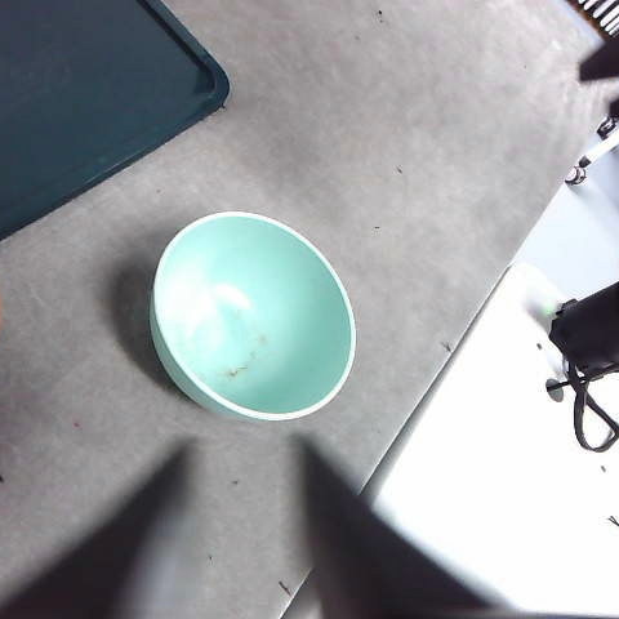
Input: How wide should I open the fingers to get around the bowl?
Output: 11.8 centimeters
